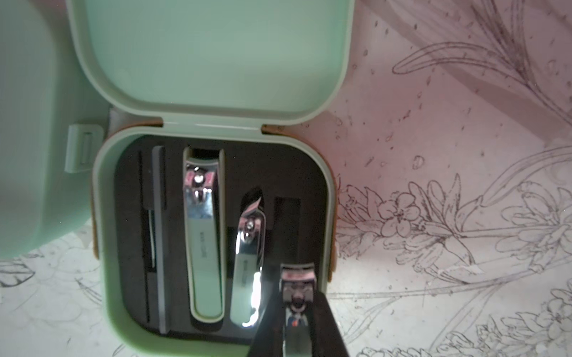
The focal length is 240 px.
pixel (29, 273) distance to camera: 15 centimetres.
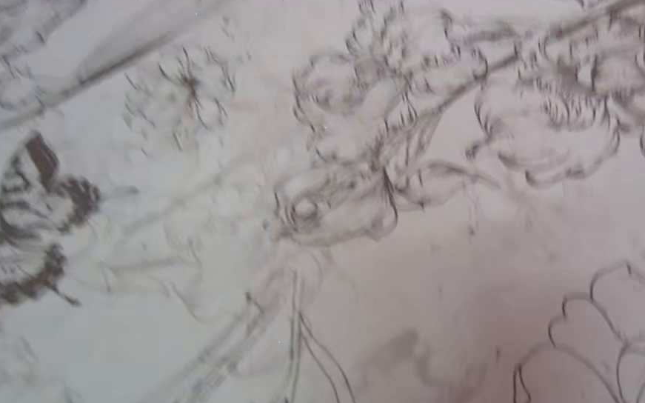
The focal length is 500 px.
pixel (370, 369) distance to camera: 18 centimetres.
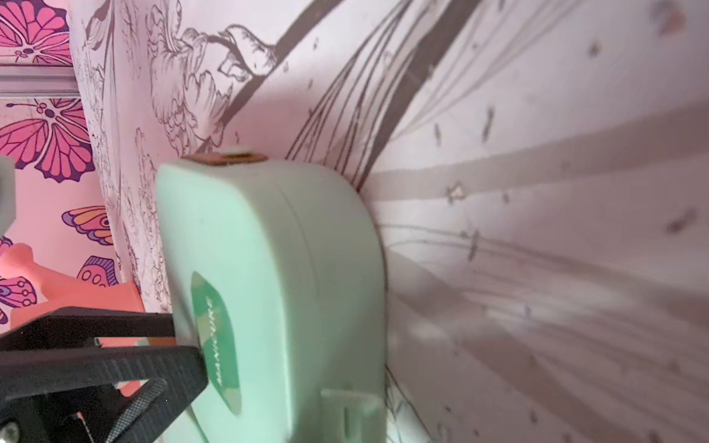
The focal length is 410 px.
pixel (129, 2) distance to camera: 25 centimetres.
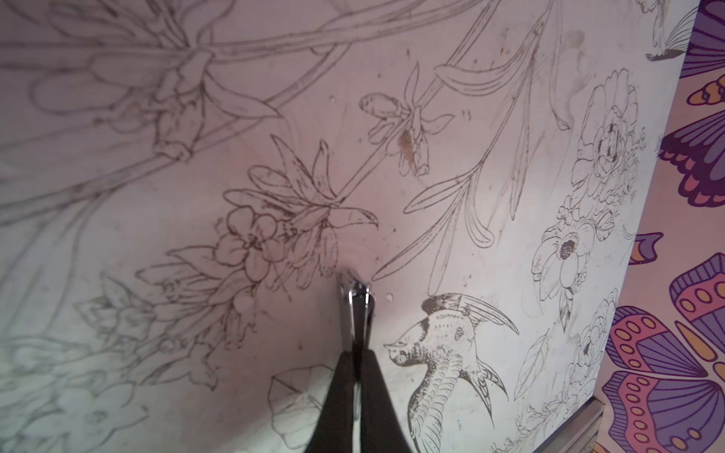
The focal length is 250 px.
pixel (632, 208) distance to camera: 27 centimetres.
